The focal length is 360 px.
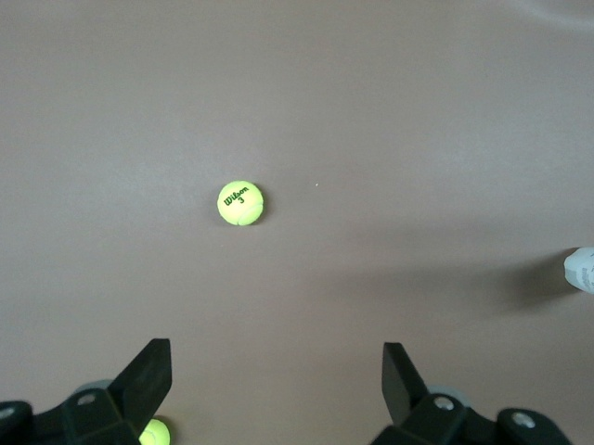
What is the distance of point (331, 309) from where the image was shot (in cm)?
59.8

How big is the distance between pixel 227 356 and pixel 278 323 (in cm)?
10.4

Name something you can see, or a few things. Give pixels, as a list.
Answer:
- can [583, 270]

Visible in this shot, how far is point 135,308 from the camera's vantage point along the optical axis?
598mm

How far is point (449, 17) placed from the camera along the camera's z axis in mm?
566

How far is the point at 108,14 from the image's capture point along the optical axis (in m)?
0.564

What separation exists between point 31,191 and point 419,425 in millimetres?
687

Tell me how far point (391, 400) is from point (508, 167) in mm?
568

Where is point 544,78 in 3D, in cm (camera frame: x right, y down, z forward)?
(39.3, -23.9, 57.3)

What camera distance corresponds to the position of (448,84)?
573 millimetres

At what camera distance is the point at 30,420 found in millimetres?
104

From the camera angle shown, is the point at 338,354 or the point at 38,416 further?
the point at 338,354

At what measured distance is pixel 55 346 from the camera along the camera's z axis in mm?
602

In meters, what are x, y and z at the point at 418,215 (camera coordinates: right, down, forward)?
(0.193, -0.018, 0.588)

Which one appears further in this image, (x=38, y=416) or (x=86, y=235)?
(x=86, y=235)

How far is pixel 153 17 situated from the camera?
565 millimetres

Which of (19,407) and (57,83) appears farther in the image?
(57,83)

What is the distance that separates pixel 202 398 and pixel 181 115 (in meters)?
0.473
